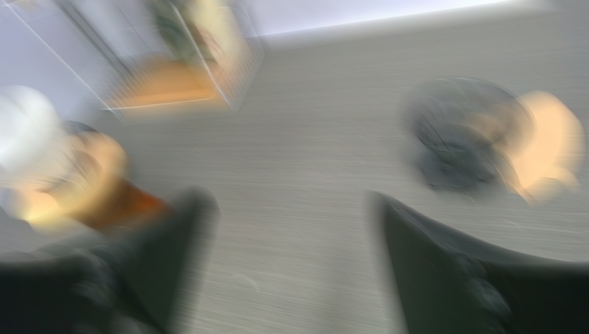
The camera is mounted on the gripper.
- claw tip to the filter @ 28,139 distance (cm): 26.5
